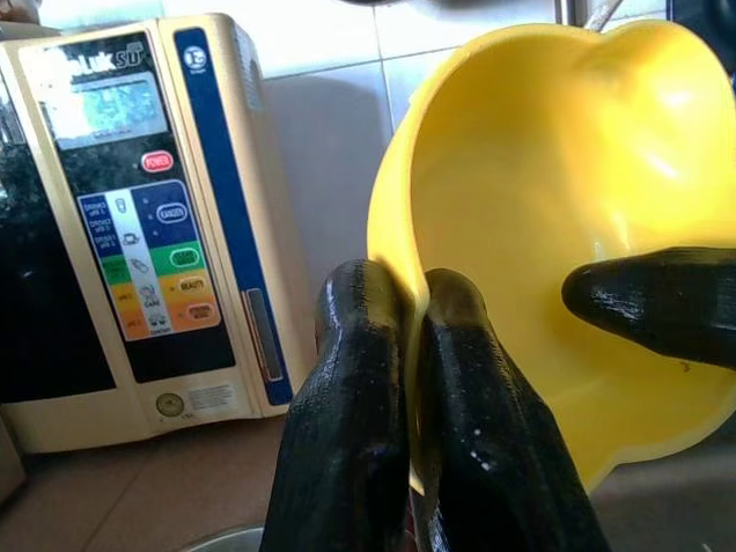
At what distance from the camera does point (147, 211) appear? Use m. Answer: 0.306
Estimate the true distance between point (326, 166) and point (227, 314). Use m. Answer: 0.208
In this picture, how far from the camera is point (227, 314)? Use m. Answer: 0.326
